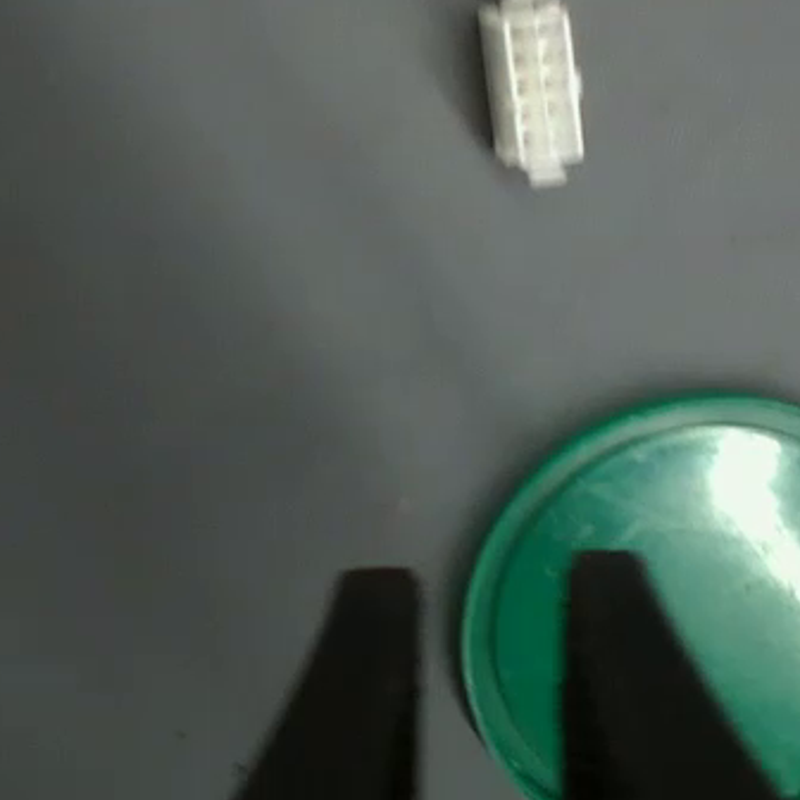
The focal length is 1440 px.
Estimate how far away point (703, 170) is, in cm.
24.2
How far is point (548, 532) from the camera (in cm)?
24.9
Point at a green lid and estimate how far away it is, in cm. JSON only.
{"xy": [777, 539], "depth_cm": 25.2}
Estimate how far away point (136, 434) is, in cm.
24.5
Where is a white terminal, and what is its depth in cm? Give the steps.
Location: (529, 84)
Edge pixels: (487, 88), (579, 76)
Apparent span = √((579 - 487)² + (88 - 76)²) = 93 px
Actual span ≈ 1.4 cm
Distance = focal length × actual span / apparent span = 1440 × 1.4 / 93 = 21.7 cm
